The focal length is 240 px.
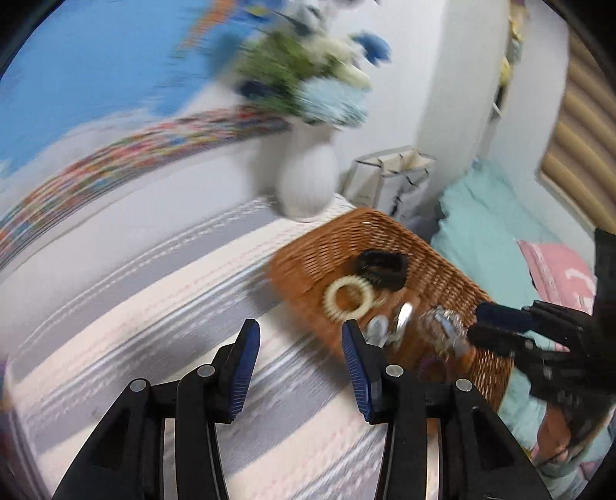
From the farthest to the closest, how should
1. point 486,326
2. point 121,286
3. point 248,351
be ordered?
1. point 121,286
2. point 486,326
3. point 248,351

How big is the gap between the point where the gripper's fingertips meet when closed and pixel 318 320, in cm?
7.3

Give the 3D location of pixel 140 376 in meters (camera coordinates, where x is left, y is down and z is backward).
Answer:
(0.183, 0.128, -0.199)

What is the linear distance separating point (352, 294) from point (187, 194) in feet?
0.884

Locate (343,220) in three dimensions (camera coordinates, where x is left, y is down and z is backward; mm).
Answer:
(-51, -53, -293)

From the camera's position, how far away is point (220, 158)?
31.3 cm

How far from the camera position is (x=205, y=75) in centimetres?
20.9

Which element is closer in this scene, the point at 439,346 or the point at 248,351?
the point at 248,351

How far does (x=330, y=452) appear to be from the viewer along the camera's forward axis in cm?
17.4

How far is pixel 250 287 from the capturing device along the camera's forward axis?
0.973 ft

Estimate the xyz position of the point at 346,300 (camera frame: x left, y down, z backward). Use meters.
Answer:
(-0.051, 0.044, -0.273)

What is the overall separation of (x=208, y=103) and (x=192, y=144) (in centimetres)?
6.0

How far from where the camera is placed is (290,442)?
0.180 metres

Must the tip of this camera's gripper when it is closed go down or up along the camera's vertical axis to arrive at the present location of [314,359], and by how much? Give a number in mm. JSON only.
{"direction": "down", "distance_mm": 69}

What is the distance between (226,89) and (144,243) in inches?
9.89

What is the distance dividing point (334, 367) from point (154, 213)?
0.311 meters

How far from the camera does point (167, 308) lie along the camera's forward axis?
0.259 meters

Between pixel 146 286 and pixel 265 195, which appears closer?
pixel 146 286

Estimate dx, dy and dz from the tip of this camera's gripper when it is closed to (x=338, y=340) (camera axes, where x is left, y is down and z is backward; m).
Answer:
(-0.030, 0.031, -0.060)

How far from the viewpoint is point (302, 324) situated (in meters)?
0.268

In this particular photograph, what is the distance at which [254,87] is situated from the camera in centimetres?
22.7

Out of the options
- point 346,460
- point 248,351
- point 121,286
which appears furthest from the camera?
point 121,286

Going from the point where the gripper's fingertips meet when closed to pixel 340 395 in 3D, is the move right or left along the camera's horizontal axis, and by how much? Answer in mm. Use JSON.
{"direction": "right", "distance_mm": 39}

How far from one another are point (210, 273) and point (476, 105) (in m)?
0.836

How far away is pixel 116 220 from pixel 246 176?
0.218m

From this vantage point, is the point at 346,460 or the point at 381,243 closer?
the point at 346,460

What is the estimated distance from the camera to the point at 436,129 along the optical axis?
605 mm
